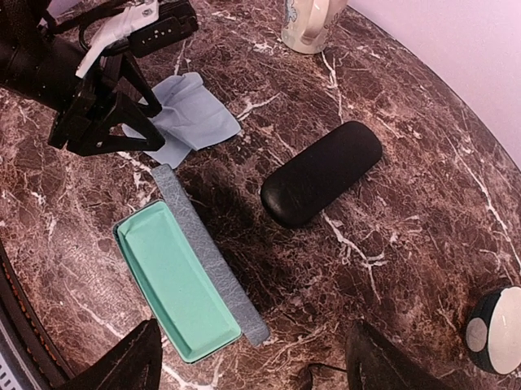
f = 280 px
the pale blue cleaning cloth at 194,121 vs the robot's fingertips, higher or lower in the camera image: Higher
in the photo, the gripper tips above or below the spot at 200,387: Above
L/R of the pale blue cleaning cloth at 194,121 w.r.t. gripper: Left
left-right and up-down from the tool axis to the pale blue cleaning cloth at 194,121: 7 centimetres left; 3 centimetres up
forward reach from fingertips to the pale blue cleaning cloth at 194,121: 27 centimetres
